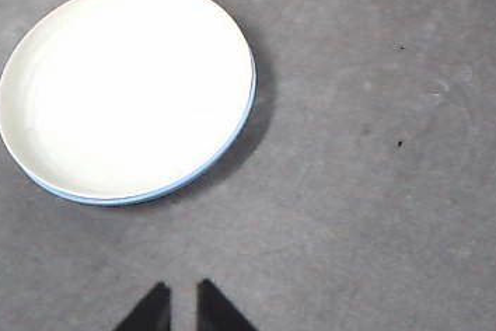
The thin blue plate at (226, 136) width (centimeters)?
20.0 cm

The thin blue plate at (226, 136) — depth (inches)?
17.7 in

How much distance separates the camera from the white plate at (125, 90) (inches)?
20.1 in

